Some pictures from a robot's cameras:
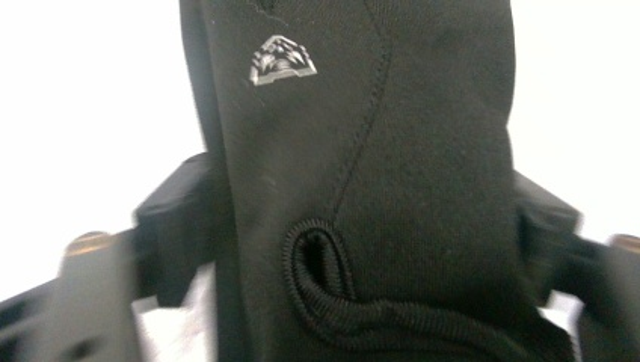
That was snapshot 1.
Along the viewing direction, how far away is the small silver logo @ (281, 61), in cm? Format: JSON {"result_cm": 8.2}
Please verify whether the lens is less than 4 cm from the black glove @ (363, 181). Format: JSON {"result": false}
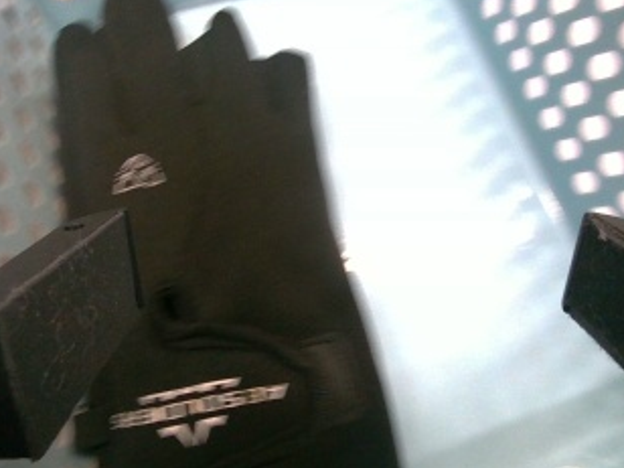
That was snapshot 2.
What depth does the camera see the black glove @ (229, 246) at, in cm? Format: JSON {"result_cm": 15.4}
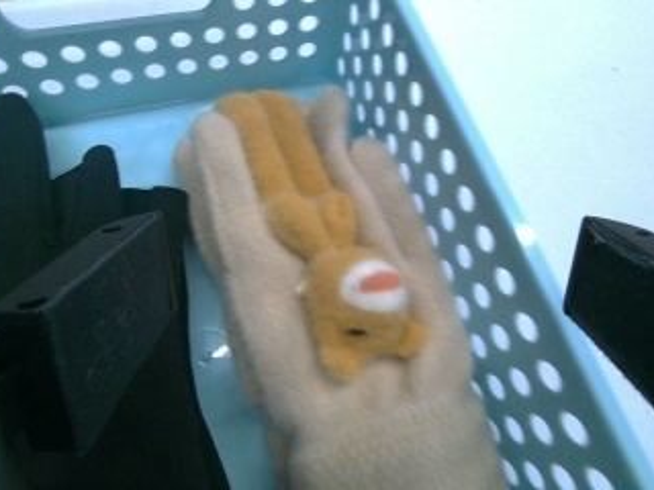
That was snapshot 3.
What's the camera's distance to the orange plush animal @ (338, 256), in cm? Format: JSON {"result_cm": 15.5}
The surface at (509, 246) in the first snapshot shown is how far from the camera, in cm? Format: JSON {"result_cm": 7.2}
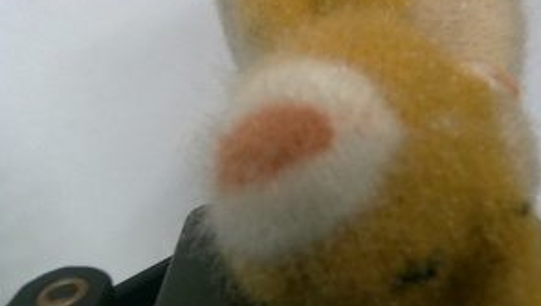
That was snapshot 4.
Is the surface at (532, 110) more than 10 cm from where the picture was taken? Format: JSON {"result": true}
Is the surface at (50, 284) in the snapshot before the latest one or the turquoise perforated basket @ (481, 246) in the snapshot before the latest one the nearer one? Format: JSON {"result": "surface at (50, 284) in the snapshot before the latest one"}
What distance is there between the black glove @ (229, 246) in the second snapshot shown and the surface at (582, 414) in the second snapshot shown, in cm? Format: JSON {"result_cm": 14.2}
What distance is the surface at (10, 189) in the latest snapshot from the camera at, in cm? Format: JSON {"result_cm": 20.0}
